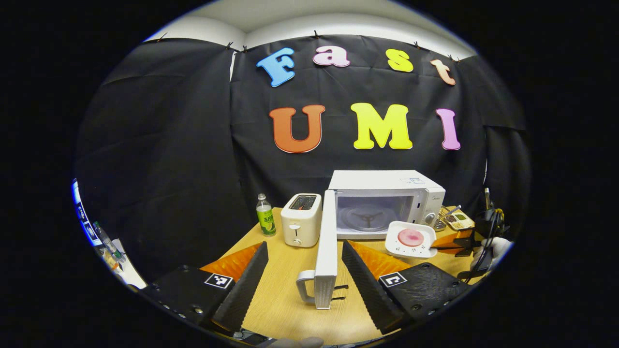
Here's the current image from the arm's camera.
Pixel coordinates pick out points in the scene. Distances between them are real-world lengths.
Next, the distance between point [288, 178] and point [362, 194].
~48 cm
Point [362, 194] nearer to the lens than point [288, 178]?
Yes
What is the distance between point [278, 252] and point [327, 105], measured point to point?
Around 81 cm, point to point.
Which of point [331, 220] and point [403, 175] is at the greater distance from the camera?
Point [403, 175] is further.
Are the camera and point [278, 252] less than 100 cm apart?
Yes
